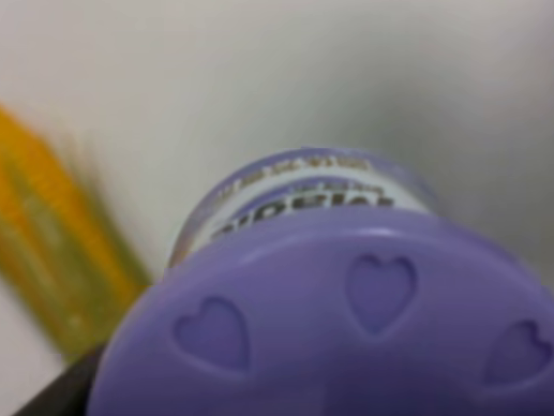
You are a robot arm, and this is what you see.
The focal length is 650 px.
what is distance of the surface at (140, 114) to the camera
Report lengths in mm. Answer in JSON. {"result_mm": 290}
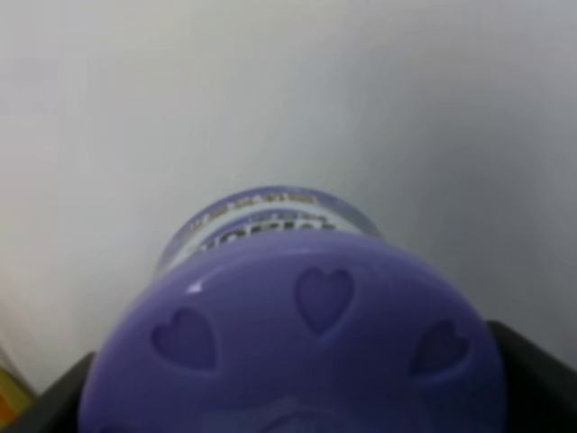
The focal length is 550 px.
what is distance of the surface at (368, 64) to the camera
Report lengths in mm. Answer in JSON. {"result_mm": 146}
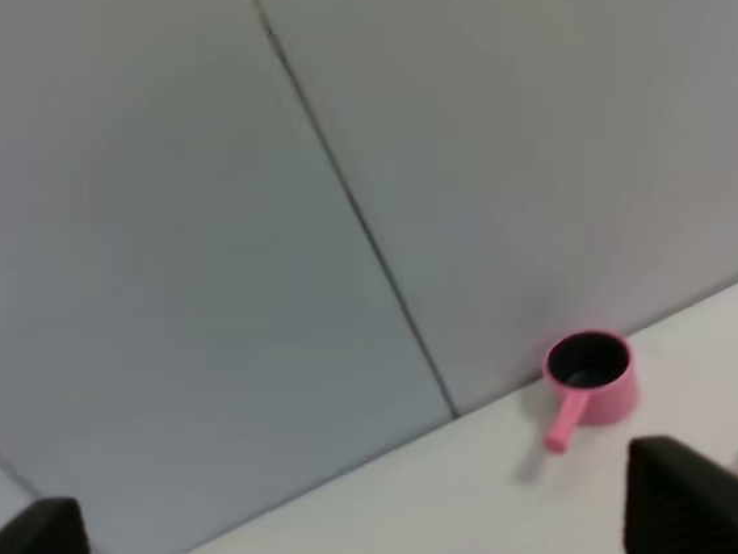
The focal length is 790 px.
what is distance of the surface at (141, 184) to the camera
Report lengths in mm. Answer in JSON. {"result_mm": 623}
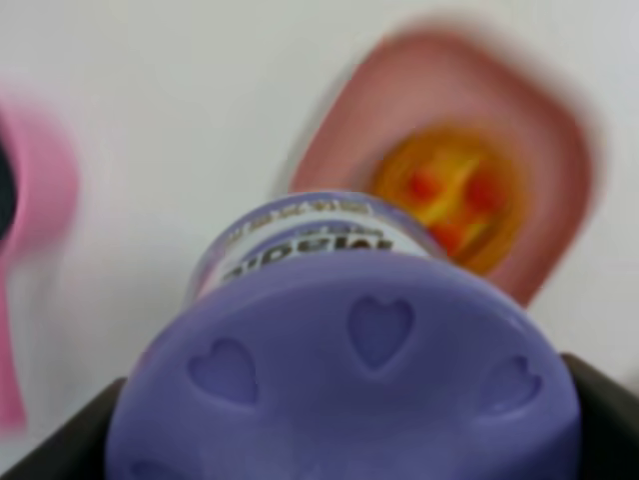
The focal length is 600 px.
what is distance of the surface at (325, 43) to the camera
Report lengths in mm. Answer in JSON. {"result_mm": 304}
